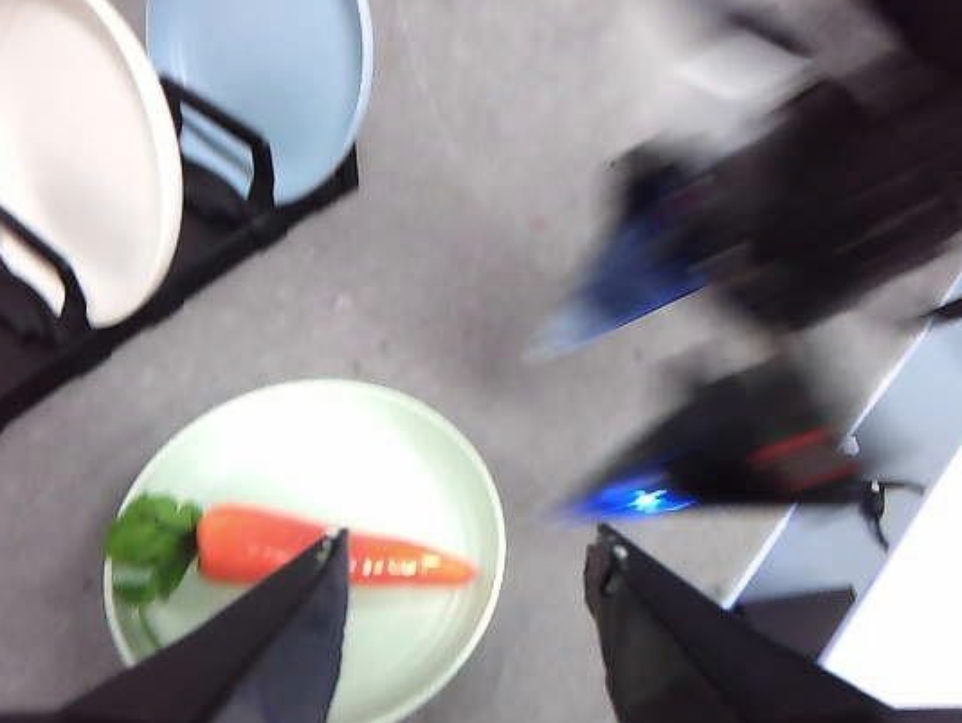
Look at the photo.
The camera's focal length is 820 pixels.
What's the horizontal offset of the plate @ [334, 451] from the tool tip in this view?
0.079 metres left to line up with the plate @ [334, 451].

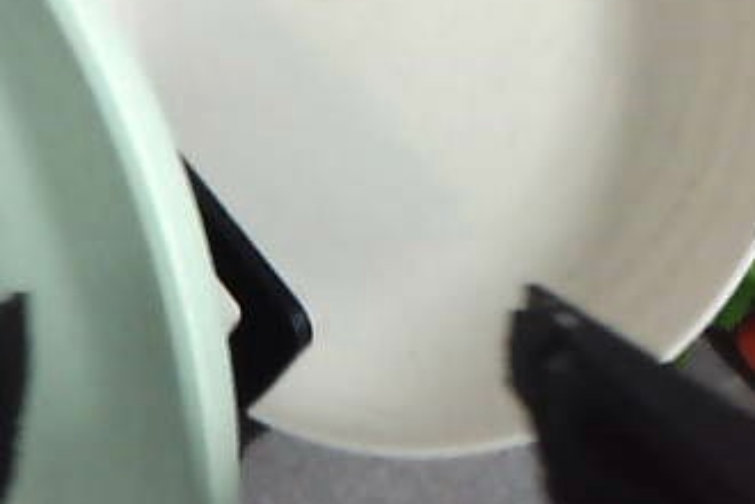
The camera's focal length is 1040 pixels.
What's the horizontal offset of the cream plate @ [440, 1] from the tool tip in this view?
0.038 metres right to line up with the cream plate @ [440, 1].

